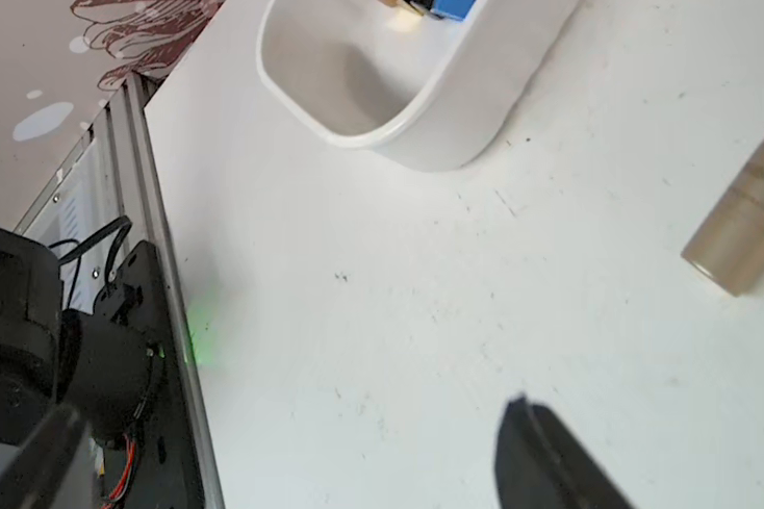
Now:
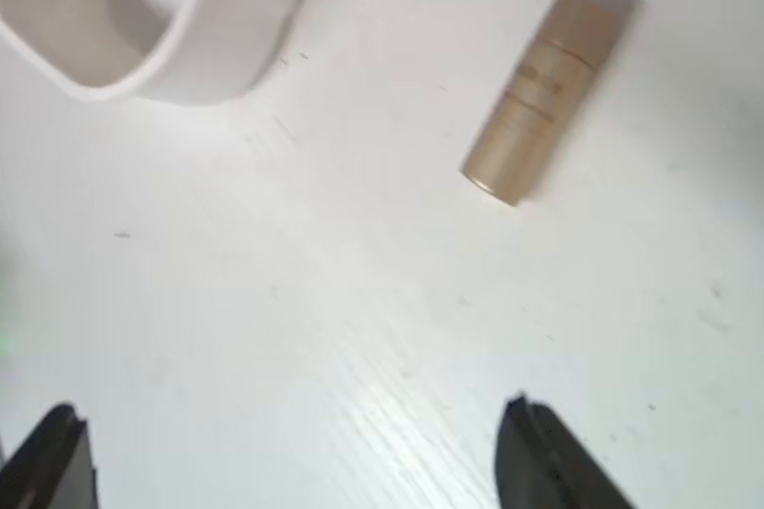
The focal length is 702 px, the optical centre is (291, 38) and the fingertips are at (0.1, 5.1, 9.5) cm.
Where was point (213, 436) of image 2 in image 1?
[410, 472]
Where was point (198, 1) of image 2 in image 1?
[442, 77]
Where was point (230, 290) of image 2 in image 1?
[439, 341]
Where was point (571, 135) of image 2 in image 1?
out of view
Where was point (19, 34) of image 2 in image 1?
[281, 88]
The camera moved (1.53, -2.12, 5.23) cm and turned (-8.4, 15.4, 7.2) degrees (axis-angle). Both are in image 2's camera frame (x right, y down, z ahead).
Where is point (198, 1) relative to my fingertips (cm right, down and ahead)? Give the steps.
In image 1: (442, 77)
Lens distortion: small
Without the rotation = (442, 77) rotated by (8.4, -15.4, -7.2) degrees = (249, -33)
Parallax in x = 249 - 198 = 51 px
Pixels from centre = 249 - 291 = -42 px
Depth = (focal length * move right - pixels from centre * move ahead) / parallax = (702 * 1.53 - (-42) * 5.23) / 51 = (1074.06 - (-219.66)) / 51 = 1293.72 / 51 = 25.4 cm
Right of the camera = (x - centre x) * depth / focal length = (198 - 291) * 25.4 / 702 = -3.4 cm
Down from the camera = (y - centre y) * depth / focal length = (1 - 38) * 25.4 / 702 = -1.3 cm
From the fingertips = (right, down, depth) - fingertips = (-3.4, -1.3, 25.4) - (0.1, 5.1, 9.5) = (-3.5, -6.4, 15.9) cm
Between the fingers? no
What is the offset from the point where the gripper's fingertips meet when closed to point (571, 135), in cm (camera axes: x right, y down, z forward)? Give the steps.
In image 1: out of view, so can't triangulate
Depth by eye ~ 22.2 cm
Right of the camera ~ 8.8 cm
Down from the camera ~ 2.8 cm
From the fingertips = (right, down, depth) - fingertips = (8.8, 2.8, 22.2) - (0.1, 5.1, 9.5) = (8.7, -2.3, 12.7) cm
Between the fingers? no
